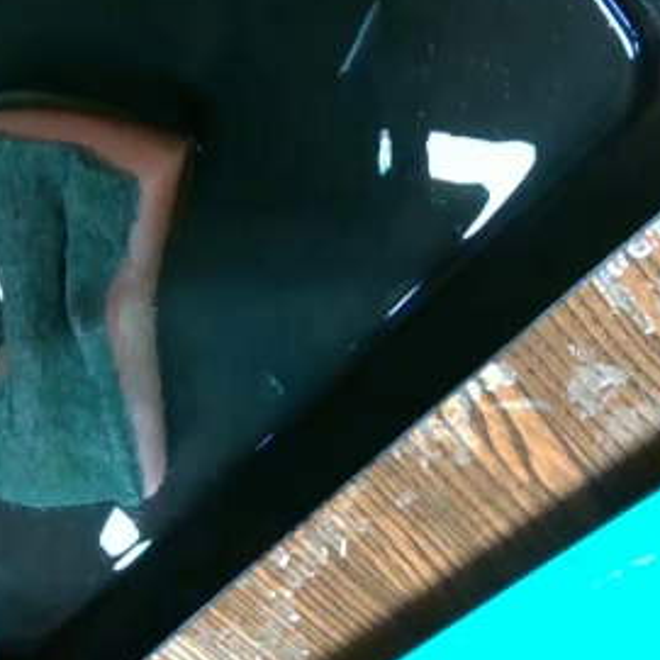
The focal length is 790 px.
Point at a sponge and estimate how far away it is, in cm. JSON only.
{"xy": [57, 179], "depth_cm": 16.1}
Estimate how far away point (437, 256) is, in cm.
20.7
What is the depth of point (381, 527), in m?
0.25
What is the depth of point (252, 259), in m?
0.20
